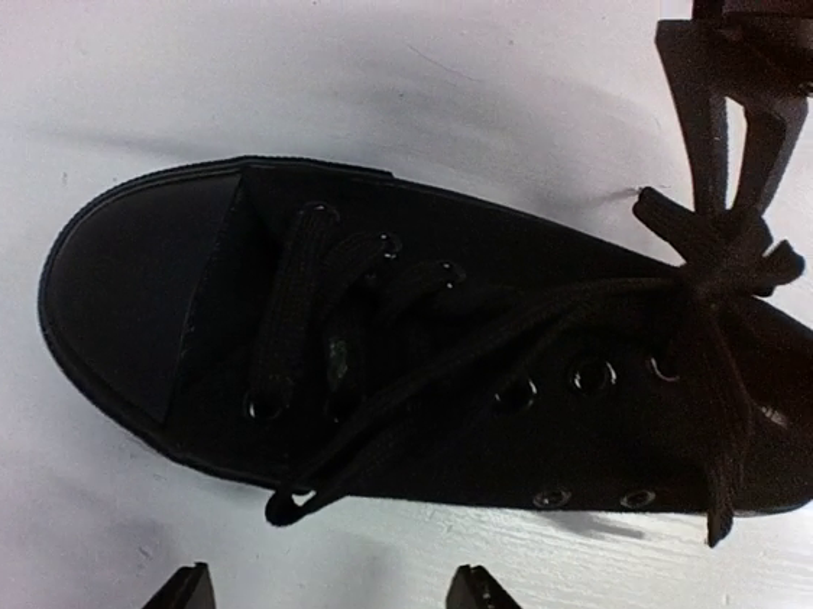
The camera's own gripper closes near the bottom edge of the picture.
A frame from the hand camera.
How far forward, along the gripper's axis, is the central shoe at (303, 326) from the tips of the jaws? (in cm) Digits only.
2.7

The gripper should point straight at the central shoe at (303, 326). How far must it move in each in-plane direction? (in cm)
left 0.7, up 4.7

